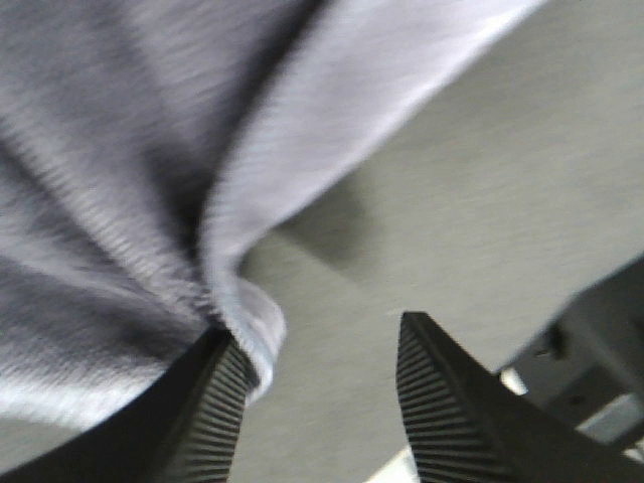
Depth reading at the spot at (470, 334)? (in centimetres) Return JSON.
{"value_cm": 17.1}
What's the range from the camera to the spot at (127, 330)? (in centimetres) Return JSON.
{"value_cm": 11.9}
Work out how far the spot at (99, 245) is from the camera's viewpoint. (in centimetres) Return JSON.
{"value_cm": 10.3}
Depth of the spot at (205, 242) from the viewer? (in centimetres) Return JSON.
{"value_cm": 10.9}
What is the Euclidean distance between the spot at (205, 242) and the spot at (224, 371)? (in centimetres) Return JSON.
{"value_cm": 2.8}
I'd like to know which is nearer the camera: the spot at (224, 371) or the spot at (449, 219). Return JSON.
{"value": "spot at (224, 371)"}
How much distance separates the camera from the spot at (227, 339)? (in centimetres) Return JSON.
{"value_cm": 10.2}
